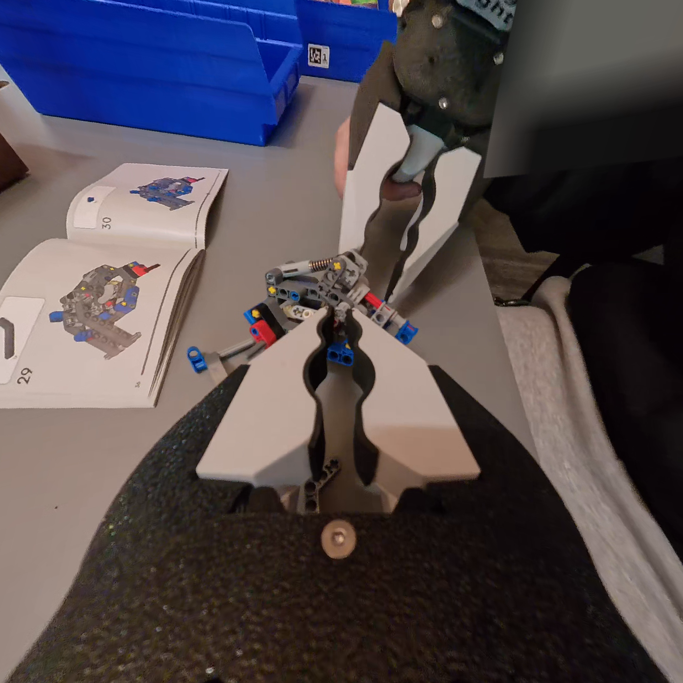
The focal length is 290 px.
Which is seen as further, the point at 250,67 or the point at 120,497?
the point at 250,67

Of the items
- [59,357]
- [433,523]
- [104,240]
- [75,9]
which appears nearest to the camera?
[433,523]

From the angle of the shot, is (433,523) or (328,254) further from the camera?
(328,254)

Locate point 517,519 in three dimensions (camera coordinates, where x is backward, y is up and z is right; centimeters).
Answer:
(-5.6, -3.5, 3.4)

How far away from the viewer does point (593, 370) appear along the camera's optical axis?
236 millimetres

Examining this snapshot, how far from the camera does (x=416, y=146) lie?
193 millimetres

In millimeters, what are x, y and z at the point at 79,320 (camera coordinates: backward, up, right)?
(-179, 13, -164)

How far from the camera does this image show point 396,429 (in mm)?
75

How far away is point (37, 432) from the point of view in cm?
15.3

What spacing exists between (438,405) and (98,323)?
0.21 m

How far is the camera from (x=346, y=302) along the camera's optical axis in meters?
0.15

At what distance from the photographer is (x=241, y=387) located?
0.09m

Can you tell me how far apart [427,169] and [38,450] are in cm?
26.9

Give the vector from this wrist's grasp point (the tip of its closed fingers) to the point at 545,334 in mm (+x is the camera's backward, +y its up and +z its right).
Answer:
(-142, -8, 210)

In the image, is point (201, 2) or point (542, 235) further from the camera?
point (201, 2)

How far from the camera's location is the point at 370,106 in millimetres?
162

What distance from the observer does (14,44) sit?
278mm

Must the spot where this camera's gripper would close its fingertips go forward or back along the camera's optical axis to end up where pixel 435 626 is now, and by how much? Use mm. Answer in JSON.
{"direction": "back", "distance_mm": 112}

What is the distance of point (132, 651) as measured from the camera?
0.127 ft

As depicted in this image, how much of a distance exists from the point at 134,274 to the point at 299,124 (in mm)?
325

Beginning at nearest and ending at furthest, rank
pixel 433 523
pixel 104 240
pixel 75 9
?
1. pixel 433 523
2. pixel 104 240
3. pixel 75 9

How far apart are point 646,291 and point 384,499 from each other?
0.855 ft

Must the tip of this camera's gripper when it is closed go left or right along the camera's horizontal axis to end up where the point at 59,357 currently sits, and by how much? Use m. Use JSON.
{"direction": "left", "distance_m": 0.167}

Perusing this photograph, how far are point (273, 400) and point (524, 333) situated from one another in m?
0.30

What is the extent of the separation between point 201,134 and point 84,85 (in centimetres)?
11.6

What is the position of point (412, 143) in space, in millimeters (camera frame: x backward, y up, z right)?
(-191, 132, 47)

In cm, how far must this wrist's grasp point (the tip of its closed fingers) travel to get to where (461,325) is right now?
11.6
